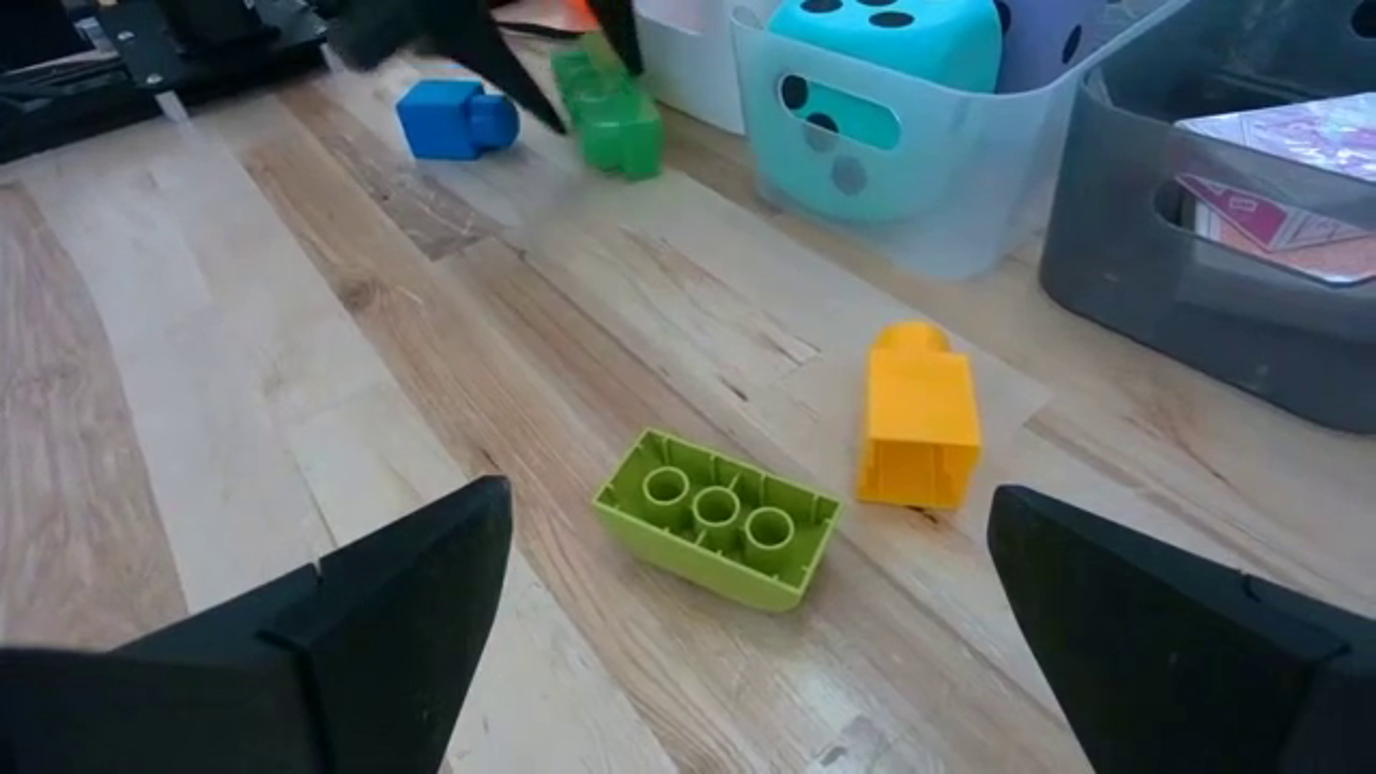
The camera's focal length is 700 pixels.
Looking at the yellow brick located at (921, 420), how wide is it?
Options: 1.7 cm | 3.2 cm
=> 3.2 cm
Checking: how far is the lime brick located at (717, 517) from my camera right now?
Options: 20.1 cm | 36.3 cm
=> 20.1 cm
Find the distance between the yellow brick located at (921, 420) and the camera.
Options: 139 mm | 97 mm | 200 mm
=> 200 mm
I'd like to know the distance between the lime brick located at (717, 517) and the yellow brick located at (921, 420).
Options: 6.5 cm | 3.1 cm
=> 6.5 cm
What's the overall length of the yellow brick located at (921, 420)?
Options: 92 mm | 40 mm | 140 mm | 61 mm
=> 61 mm
